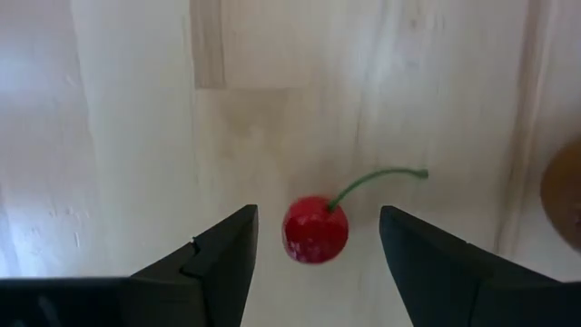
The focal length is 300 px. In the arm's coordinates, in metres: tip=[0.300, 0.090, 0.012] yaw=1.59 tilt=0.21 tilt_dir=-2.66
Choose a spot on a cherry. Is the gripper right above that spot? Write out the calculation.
Cherry: pixel (315, 229)
Going straight down, the gripper lands at: (320, 204)
Gap right in the picture ≈ -0.002 m
Gap up in the picture ≈ -0.009 m
Picture right, in the arm's axes = (cos(yaw), sin(yaw)) = (cos(1.59), sin(1.59)) = (-0.019, 1.000)
Picture up, in the arm's axes = (-sin(yaw), cos(yaw)) = (-1.000, -0.019)
Move = gap right × picture right + gap up × picture up = -0.002 × (-0.019, 1.000) + (-0.009) × (-1.000, -0.019) = (0.009, -0.002) m
Target = tip + move = (0.300, 0.090) + (0.009, -0.002) = (0.309, 0.088) m
Length of the move = √(0.009² + (-0.002)²) = 0.009 m
Lined up (within 0.02 m)? 0.009 < 0.02, so yes
